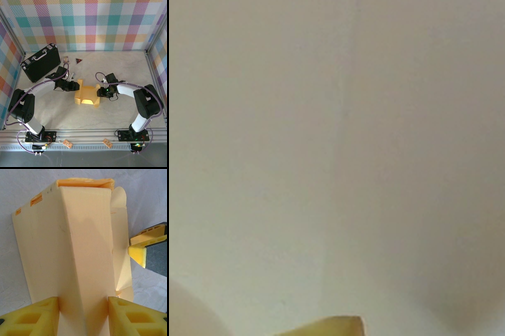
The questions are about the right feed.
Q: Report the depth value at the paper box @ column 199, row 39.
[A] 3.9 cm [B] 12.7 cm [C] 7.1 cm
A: [B] 12.7 cm
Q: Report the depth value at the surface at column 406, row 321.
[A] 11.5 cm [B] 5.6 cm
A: [A] 11.5 cm
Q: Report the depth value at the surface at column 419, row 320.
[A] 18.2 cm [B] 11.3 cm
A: [B] 11.3 cm
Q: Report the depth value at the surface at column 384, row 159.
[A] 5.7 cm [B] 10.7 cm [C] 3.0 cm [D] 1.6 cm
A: [B] 10.7 cm
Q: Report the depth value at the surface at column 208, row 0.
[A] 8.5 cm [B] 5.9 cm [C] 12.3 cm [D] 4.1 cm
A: [C] 12.3 cm
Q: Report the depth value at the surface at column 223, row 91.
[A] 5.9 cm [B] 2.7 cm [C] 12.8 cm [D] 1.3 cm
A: [C] 12.8 cm
